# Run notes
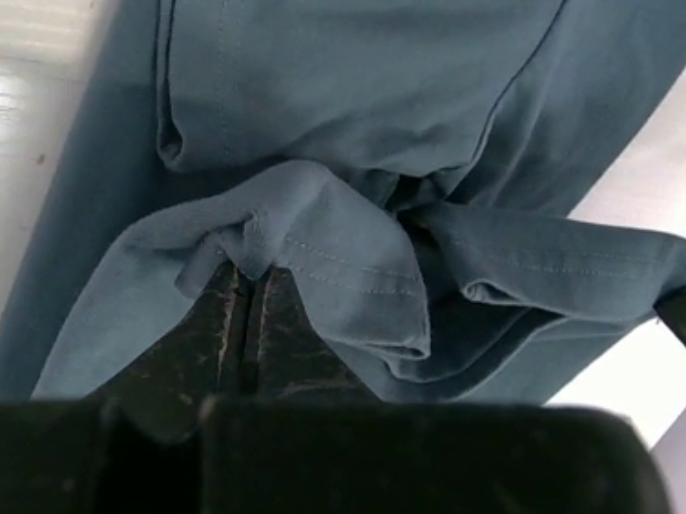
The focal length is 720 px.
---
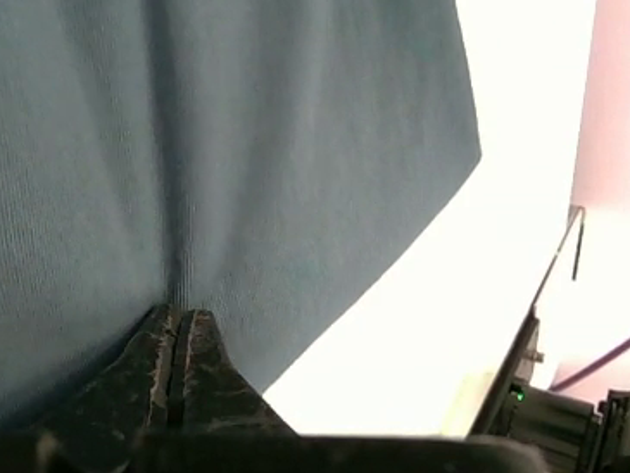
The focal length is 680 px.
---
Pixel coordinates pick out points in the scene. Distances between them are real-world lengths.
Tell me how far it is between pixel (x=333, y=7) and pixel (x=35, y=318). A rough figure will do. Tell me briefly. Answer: Approximately 0.11 m.
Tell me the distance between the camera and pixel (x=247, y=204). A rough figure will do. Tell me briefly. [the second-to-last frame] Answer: Looks like 0.16 m.
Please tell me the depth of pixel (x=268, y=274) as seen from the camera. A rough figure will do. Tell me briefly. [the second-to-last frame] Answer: Close to 0.14 m.
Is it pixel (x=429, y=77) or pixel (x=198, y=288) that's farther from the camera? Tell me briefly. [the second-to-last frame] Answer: Pixel (x=429, y=77), by depth.
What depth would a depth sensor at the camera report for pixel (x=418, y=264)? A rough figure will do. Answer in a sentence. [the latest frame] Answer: The depth is 0.31 m.
